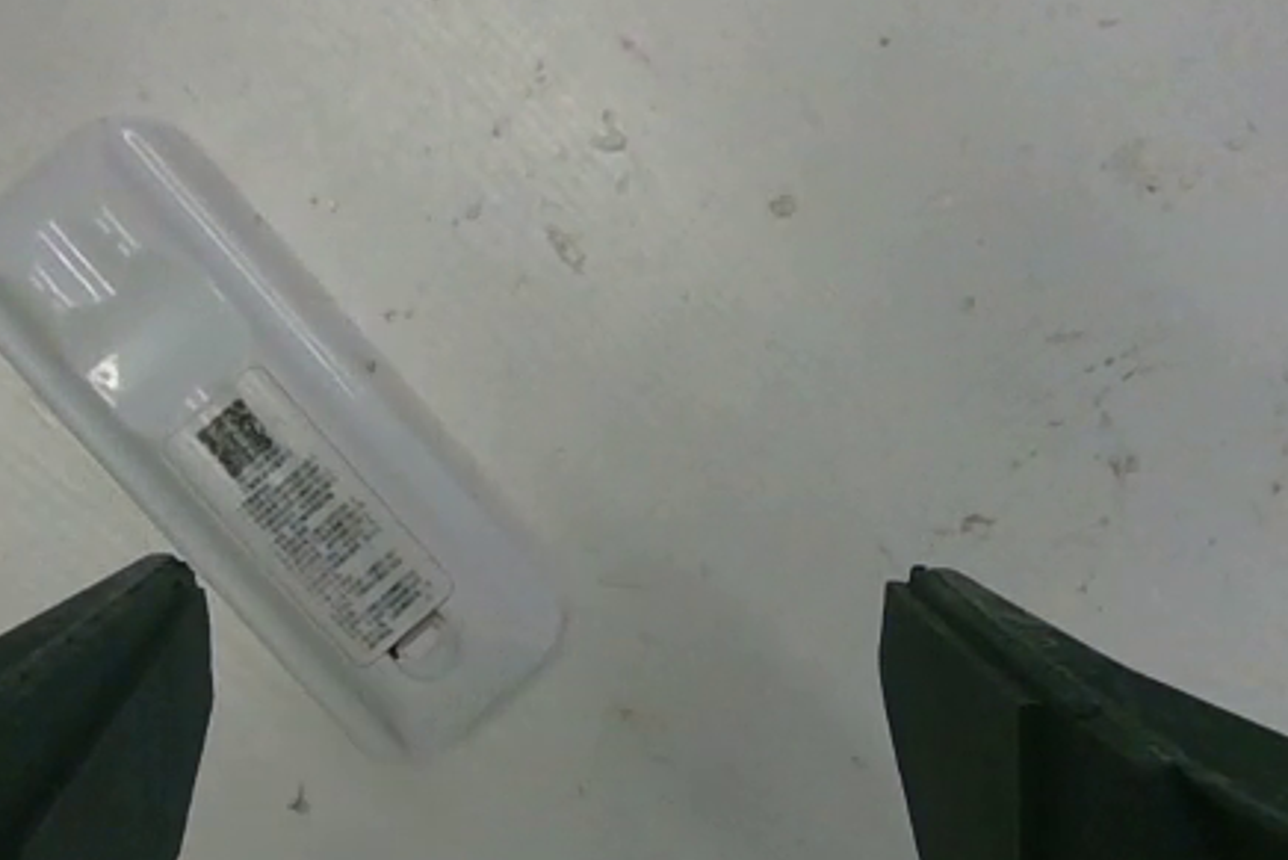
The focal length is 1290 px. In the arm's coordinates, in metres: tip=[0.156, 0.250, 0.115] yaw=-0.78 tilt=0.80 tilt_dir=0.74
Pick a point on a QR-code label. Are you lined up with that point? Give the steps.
QR-code label: pixel (261, 462)
Going straight down, the gripper lands at: (524, 473)
Gap right in the picture ~ -0.049 m
Gap up in the picture ~ 0.005 m
Picture right, in the arm's axes = (cos(yaw), sin(yaw)) = (cos(-0.78), sin(-0.78)) = (0.711, -0.703)
Picture up, in the arm's axes = (-sin(yaw), cos(yaw)) = (0.703, 0.711)
Move = gap right * picture right + gap up * picture up = -0.049 * (0.711, -0.703) + 0.005 * (0.703, 0.711) = (-0.031, 0.038) m
Target = tip + move = (0.156, 0.250) + (-0.031, 0.038) = (0.125, 0.288) m
Length of the move = sqrt((-0.031)**2 + 0.038**2) = 0.049 m
Lined up (within 0.02 m)? 0.049 >= 0.02, so no
